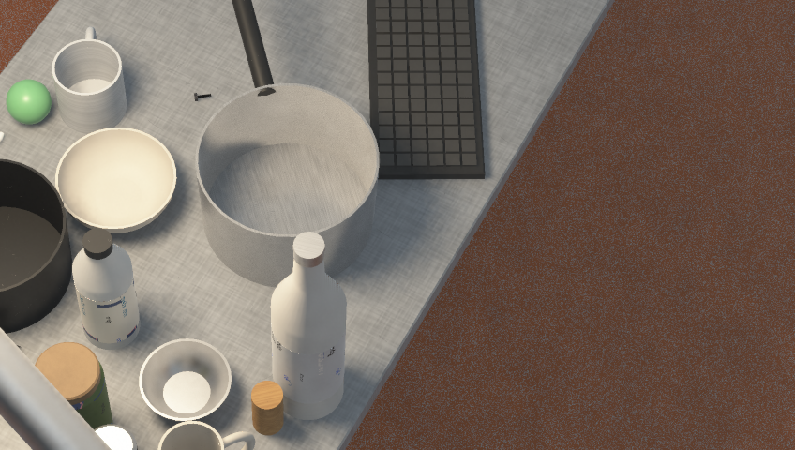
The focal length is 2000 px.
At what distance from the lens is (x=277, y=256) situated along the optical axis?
2.156 m

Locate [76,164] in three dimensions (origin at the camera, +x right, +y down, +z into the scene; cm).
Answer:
(-36.3, -6.8, 226.3)

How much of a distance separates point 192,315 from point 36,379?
1.554 feet

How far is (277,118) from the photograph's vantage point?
7.455ft

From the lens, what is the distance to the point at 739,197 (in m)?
3.217

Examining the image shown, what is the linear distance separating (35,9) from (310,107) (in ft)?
4.066

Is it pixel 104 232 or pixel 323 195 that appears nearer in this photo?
pixel 104 232

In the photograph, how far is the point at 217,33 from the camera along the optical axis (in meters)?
2.398

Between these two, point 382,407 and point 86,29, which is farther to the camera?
point 382,407

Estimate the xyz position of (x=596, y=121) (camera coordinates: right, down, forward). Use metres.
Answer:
(0.327, -0.170, 3.284)

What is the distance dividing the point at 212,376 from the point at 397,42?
0.488 meters

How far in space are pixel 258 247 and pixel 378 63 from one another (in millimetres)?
330

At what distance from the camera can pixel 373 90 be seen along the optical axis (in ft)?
7.699

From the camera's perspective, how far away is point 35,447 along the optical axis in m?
1.737

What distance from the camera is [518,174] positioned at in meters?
3.223

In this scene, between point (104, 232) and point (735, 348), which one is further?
point (735, 348)

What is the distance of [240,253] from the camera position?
85.76 inches
